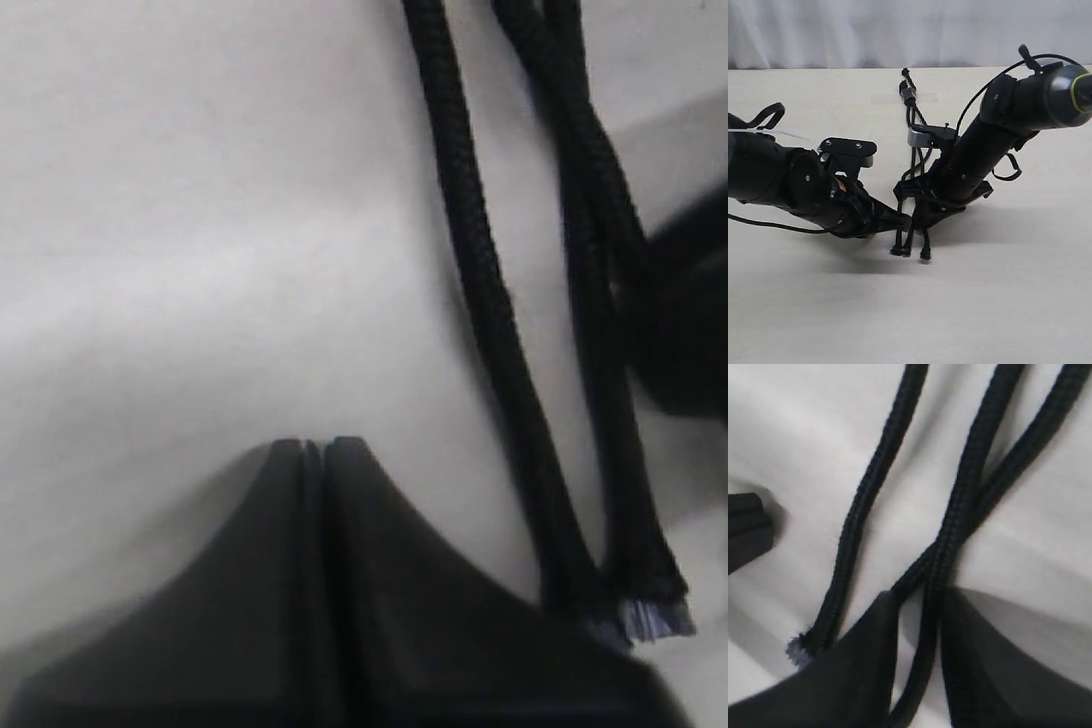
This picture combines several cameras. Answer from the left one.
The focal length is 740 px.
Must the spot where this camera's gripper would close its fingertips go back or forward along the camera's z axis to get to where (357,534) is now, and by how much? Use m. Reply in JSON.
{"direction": "back", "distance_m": 0.033}

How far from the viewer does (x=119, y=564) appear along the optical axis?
0.12m

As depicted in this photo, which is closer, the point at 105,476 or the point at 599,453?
the point at 105,476

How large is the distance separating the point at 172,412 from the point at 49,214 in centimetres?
3.7

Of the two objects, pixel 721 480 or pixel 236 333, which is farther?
pixel 721 480

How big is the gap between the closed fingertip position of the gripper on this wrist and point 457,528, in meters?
0.02

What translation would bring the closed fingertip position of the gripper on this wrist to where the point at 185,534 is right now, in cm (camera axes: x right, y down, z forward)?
(-2.2, 0.0, -0.3)

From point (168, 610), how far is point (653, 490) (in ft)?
0.32

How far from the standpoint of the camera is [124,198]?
117 millimetres

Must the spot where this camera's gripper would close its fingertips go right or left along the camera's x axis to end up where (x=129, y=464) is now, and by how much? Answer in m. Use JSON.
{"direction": "left", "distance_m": 0.030}

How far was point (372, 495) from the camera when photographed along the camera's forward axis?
9.7cm

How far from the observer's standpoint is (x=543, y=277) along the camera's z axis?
135 mm

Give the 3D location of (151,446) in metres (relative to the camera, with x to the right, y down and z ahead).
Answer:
(-0.034, 0.013, 0.117)

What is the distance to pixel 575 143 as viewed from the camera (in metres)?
0.13

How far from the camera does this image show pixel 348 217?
0.415 feet

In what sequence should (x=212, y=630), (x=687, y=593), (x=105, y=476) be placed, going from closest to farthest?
1. (x=212, y=630)
2. (x=105, y=476)
3. (x=687, y=593)

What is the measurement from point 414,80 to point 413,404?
0.06 m

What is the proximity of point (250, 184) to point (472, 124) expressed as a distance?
4.1 cm

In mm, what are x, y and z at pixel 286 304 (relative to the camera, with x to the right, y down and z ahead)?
(-13, -10, 123)

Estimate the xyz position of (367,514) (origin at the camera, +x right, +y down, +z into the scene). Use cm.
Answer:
(0.0, 1.8, 9.2)

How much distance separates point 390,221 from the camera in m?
0.13

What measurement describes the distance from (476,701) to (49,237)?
3.70 inches

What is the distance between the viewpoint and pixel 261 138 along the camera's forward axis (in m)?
0.12

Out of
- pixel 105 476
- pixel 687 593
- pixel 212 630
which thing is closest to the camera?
pixel 212 630

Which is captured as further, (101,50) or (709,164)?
(709,164)

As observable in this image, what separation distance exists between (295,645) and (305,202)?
0.08m

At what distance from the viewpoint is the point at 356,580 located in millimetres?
79
